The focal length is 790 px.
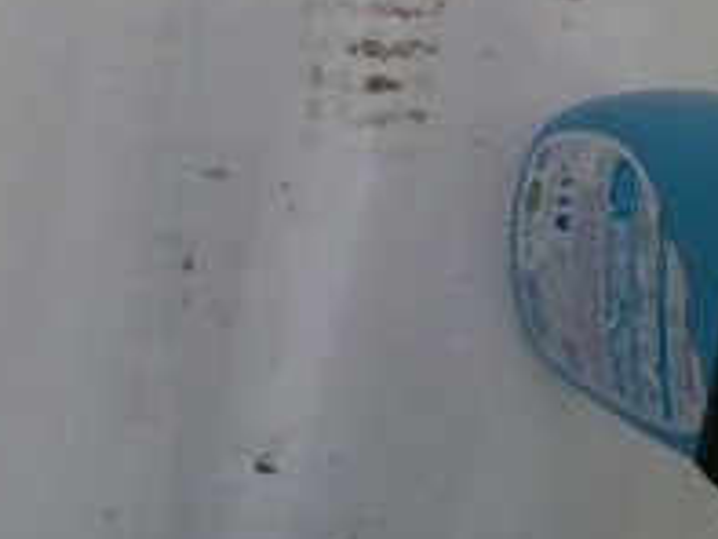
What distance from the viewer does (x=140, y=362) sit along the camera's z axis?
10.17 inches

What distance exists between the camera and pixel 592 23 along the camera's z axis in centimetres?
26.3

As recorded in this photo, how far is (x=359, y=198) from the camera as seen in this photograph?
261 millimetres

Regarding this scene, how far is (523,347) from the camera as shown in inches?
10.85

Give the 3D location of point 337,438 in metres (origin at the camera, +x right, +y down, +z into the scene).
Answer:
(-0.008, 0.058, 0.271)

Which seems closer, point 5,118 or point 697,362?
point 697,362

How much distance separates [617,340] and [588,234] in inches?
1.12

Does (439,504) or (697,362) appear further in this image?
(439,504)

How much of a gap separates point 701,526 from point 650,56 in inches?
6.43

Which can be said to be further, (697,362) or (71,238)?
(71,238)

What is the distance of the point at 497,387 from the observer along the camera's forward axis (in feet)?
0.907

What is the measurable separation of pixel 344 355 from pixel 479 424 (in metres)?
0.053

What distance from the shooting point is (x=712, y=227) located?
154mm

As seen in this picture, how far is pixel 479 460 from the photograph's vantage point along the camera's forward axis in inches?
10.99

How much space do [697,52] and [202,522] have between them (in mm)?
225

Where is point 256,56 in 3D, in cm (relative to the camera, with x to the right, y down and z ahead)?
(-3.3, -6.7, 25.0)

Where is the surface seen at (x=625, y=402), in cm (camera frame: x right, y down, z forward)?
(6.2, 3.2, 19.6)

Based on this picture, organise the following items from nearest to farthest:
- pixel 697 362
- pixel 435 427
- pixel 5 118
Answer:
pixel 697 362, pixel 5 118, pixel 435 427

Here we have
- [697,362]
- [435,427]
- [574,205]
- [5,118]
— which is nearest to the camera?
[697,362]

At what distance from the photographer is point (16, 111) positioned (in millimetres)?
242

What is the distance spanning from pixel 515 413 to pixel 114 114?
0.548ft

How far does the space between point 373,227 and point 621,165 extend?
89 millimetres

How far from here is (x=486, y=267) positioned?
27.0 centimetres
